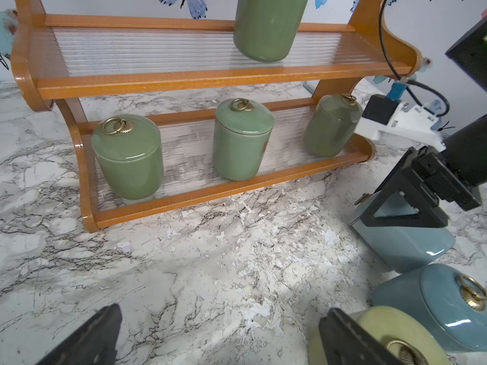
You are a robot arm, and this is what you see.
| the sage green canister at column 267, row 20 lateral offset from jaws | right by 5.2 centimeters |
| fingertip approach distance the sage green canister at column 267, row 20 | 22.1 centimeters |
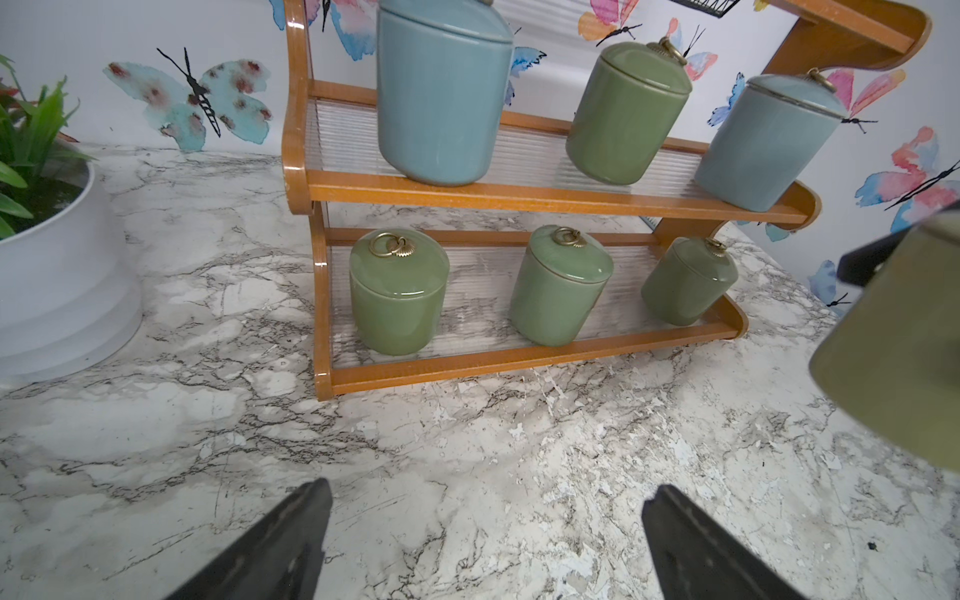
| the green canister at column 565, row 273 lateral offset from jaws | right by 6.7 centimeters |
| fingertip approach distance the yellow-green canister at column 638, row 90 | 21.4 centimeters |
